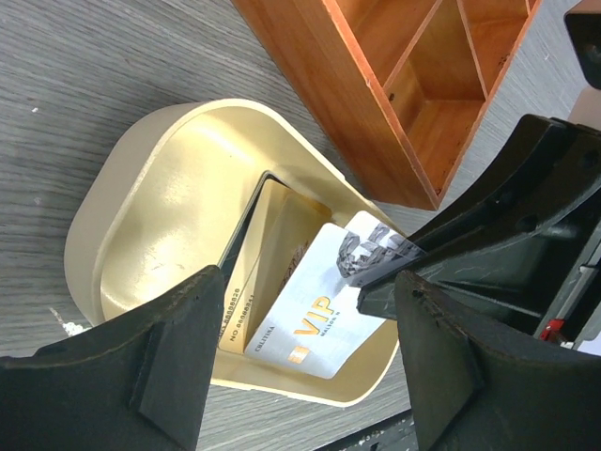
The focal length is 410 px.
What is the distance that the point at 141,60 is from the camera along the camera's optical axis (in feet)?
0.51

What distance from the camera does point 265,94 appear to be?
0.651ft

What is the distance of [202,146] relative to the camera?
0.18 m

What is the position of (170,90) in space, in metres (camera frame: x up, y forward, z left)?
(0.055, 0.166, 0.053)

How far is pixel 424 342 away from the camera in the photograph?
0.11 metres

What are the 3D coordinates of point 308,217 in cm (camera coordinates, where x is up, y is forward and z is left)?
(0.4, 22.1, -0.5)

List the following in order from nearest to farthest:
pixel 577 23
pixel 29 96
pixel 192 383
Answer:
pixel 192 383, pixel 29 96, pixel 577 23

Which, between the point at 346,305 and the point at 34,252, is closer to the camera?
the point at 34,252

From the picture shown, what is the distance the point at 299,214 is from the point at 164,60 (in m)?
0.10

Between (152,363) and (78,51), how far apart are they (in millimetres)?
115

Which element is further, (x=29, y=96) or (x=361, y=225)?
(x=361, y=225)

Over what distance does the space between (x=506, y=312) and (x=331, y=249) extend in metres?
0.08

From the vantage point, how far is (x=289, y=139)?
6.43 inches

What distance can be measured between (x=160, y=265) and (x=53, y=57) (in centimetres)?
8.4

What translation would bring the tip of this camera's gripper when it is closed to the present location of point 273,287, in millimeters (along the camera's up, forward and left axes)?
(-14, 64, 17)

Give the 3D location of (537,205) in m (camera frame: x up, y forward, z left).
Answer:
(0.008, 0.162, -0.097)

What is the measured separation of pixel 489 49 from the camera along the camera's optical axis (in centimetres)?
28.3

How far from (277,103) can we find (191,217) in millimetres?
73

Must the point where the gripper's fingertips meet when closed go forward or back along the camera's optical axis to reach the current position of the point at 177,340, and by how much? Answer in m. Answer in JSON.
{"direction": "back", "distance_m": 0.049}

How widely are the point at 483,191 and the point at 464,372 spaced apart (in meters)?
0.13

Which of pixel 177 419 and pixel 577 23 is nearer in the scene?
pixel 177 419

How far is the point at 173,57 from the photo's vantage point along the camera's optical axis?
0.541ft

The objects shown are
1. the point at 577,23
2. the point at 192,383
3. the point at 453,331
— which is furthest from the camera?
the point at 577,23

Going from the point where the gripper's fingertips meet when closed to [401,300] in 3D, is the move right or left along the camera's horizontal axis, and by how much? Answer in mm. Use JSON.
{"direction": "right", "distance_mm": 31}

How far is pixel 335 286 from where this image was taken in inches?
7.42

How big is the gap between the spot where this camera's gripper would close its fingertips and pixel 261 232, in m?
0.06

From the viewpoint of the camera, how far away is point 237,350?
20.3 cm
